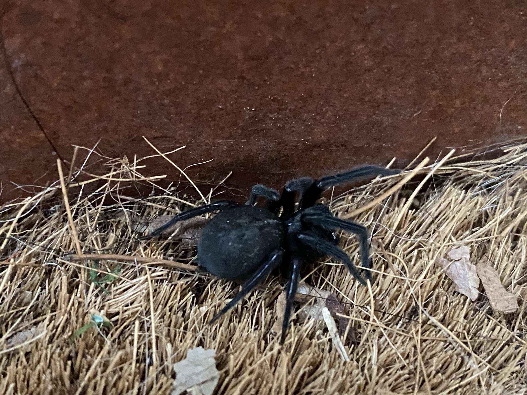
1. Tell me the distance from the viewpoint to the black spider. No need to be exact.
10 centimetres.
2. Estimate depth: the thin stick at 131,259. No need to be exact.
10 centimetres.
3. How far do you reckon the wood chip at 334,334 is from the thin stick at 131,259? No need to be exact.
4 centimetres.
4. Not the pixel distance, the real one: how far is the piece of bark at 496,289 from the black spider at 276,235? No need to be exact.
4 centimetres.
